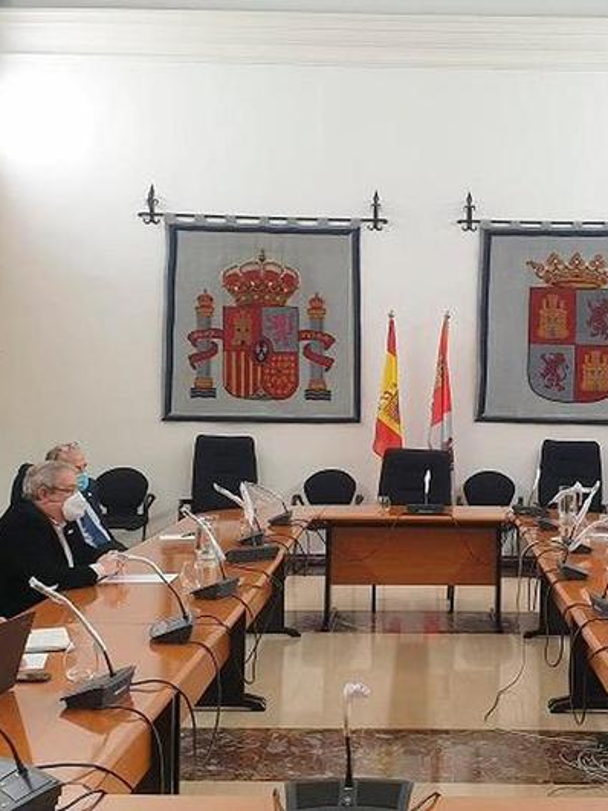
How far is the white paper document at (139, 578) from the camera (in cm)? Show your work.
Opposite edges: (105, 578), (176, 578)
True span across the line of sight: about 27.3 cm
Apparent span = 176 - 105 = 71 px
Focal length: about 980 px
Distance = focal length * true span / apparent span = 980 * 27.3 / 71 = 376.8 cm
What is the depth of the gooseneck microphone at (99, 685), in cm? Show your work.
Opposite edges: (34, 577), (71, 710)
True span across the line of sight: about 31.4 cm
Apparent span = sqrt((71 - 34)^2 + (710 - 577)^2) = 138 px
Distance = focal length * true span / apparent span = 980 * 31.4 / 138 = 223.0 cm
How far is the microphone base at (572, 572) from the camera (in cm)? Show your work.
Opposite edges: (560, 569), (587, 576)
True span across the line of sight: about 11.7 cm
Apparent span = sqrt((587 - 560)^2 + (576 - 569)^2) = 28 px
Distance = focal length * true span / apparent span = 980 * 11.7 / 28 = 409.5 cm
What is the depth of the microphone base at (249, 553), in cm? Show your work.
Opposite edges: (225, 555), (279, 551)
True span across the line of sight: about 23.7 cm
Apparent span = sqrt((279 - 225)^2 + (555 - 551)^2) = 54 px
Distance = focal length * true span / apparent span = 980 * 23.7 / 54 = 430.1 cm
